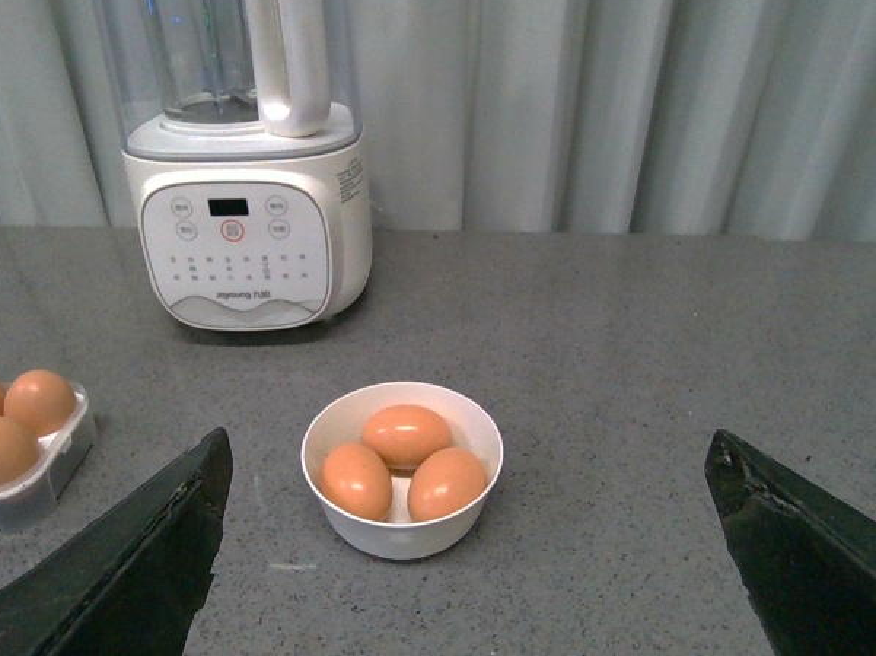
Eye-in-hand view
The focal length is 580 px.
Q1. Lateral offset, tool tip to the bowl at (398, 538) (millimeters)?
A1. 15 millimeters left

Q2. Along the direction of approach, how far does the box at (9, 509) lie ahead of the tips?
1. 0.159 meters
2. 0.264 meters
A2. 1

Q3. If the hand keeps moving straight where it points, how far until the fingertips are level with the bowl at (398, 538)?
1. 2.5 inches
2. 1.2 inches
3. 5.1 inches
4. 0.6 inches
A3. 3

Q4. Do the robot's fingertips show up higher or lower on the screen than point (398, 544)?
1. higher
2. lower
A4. 1

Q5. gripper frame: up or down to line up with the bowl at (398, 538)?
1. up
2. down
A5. 2

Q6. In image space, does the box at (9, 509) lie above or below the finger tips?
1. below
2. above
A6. 1

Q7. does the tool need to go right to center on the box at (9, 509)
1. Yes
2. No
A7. 2

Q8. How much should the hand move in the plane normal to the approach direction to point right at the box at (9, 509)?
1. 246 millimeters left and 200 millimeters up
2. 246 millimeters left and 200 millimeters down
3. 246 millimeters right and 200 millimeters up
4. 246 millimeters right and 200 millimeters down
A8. 2

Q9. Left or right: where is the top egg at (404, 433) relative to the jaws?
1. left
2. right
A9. 1

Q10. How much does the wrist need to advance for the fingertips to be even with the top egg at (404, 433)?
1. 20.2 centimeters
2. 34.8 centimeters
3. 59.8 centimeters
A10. 1

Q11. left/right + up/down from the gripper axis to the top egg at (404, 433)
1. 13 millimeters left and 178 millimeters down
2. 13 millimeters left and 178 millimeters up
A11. 1

